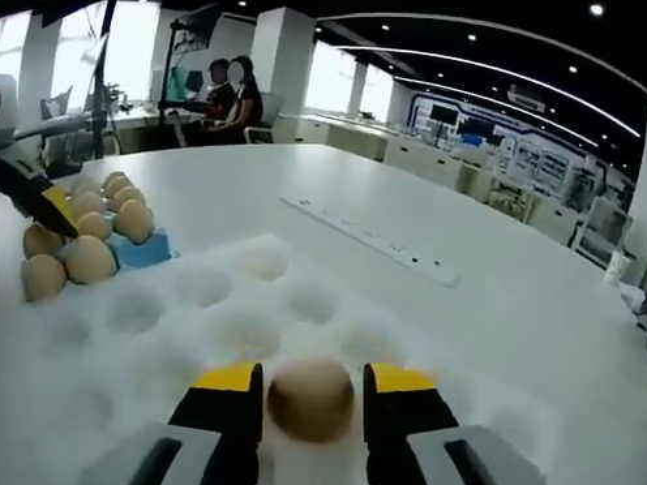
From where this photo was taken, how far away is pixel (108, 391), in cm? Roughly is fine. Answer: 8
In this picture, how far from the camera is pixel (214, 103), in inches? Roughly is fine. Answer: 83
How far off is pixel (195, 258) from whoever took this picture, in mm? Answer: 190
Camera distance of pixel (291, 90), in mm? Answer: 3905
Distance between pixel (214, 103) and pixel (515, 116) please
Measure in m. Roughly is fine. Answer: 6.76
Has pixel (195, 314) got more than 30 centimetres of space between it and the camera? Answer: no
